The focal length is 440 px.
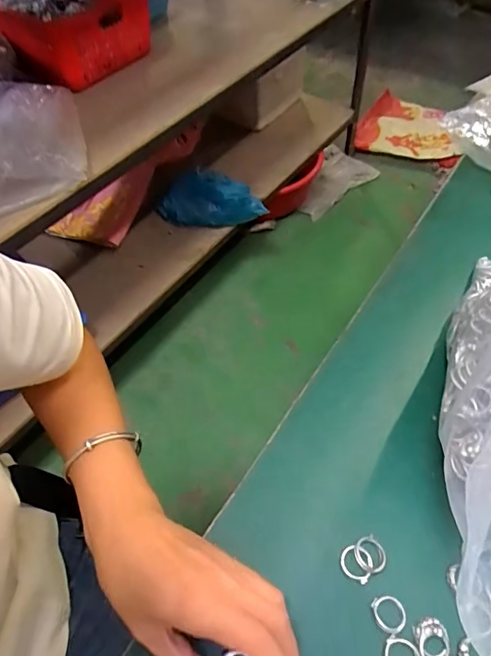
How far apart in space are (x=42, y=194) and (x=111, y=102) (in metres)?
0.307

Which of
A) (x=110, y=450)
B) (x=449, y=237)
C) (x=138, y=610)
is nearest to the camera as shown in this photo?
(x=138, y=610)

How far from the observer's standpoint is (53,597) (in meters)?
0.382

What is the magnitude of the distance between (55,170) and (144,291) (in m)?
0.446

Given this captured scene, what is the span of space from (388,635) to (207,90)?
2.795ft

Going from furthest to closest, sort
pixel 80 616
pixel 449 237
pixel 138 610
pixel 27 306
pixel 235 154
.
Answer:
pixel 235 154, pixel 449 237, pixel 80 616, pixel 27 306, pixel 138 610

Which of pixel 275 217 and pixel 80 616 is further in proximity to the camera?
pixel 275 217

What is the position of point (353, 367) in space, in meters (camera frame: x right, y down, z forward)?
(0.097, 0.036, 0.397)

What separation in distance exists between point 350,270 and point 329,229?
0.524 feet

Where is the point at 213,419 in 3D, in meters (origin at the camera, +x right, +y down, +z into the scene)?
(-0.083, 0.234, 1.131)

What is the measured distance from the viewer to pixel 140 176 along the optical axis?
1198 mm

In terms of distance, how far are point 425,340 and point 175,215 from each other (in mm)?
999

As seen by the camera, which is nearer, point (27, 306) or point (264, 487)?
point (27, 306)

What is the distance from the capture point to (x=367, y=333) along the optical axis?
41.2 cm

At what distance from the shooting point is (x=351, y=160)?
1.573m

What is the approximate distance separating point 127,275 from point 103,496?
90.4cm

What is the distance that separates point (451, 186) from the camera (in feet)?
1.721

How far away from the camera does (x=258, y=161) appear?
4.472 feet

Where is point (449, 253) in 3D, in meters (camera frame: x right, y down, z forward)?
(0.218, -0.080, 0.474)

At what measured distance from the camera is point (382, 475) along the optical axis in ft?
1.139

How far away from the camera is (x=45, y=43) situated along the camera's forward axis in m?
0.819

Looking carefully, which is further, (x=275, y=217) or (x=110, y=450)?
(x=275, y=217)

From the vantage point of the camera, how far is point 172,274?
114.5cm
